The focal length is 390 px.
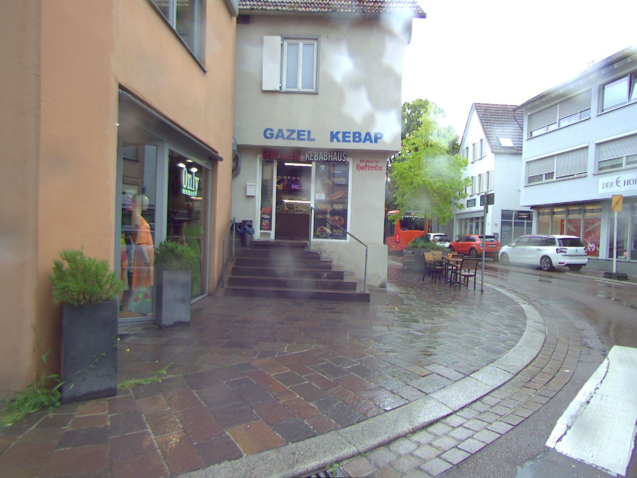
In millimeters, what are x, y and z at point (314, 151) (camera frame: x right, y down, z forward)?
(-95, -2196, 10305)

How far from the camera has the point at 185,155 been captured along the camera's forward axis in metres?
6.88

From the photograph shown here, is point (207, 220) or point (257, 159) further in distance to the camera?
point (257, 159)

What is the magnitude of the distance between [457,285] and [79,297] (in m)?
9.73

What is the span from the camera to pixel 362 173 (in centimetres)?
1035

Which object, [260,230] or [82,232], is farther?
[260,230]

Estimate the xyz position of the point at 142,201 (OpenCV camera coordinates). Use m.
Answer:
(-2.61, -0.53, 5.88)

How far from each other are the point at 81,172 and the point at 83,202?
280 millimetres

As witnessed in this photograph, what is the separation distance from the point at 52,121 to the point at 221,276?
5.40 m

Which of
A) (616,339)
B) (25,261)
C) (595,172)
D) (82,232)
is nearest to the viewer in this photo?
(25,261)

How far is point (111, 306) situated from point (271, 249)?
409 centimetres

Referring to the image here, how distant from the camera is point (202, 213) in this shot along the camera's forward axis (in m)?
8.12

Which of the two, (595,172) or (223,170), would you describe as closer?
(223,170)

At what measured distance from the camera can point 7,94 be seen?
128 inches

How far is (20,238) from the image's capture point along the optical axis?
3.27 meters

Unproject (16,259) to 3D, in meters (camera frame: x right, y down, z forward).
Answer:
(-2.47, 0.16, 3.27)

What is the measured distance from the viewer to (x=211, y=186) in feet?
26.6

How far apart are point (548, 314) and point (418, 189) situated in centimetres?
900

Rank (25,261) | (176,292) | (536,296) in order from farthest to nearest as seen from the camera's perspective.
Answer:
(536,296) > (176,292) > (25,261)

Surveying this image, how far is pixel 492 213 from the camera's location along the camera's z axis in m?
28.0

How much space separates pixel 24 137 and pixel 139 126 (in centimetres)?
236

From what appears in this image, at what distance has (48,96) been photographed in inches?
133

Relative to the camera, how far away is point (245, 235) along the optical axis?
1015 centimetres
